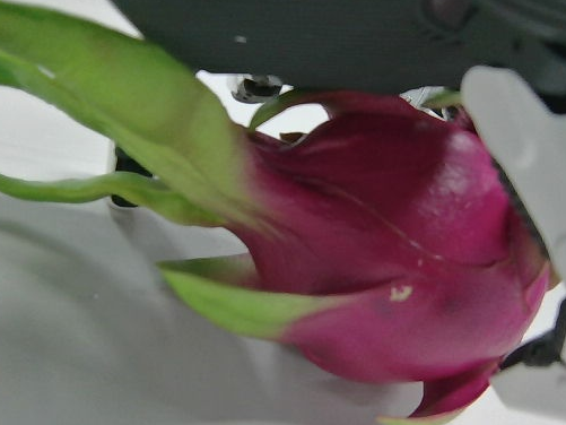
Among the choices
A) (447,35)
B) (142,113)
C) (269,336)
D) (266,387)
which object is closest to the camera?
(447,35)

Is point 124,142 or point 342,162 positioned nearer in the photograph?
point 124,142

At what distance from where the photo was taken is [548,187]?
8.1 cm

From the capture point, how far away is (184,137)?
110 mm

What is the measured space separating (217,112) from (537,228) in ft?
0.22

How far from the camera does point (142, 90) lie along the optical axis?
0.10 meters

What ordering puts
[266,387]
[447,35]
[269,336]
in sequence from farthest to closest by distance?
1. [266,387]
2. [269,336]
3. [447,35]

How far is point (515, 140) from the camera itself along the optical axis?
8.2 centimetres

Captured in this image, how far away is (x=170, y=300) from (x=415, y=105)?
0.355ft

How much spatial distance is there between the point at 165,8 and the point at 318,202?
0.199 feet

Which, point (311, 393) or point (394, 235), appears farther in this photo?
point (311, 393)

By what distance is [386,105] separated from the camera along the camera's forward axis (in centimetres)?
13.7

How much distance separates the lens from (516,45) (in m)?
0.07

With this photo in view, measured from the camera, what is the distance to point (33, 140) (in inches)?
9.19

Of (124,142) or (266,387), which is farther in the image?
(266,387)

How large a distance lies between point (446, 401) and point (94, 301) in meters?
0.12

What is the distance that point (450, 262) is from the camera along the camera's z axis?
135mm

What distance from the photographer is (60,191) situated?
18.8 cm

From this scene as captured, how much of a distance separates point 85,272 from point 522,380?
0.14 metres

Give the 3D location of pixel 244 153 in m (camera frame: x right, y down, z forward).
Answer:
(-0.009, -0.014, 0.122)

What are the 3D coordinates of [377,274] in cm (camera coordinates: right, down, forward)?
(2.4, 1.6, 13.1)

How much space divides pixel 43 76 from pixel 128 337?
3.16 inches

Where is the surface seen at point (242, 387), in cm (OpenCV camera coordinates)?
(-1.3, 5.7, 17.1)
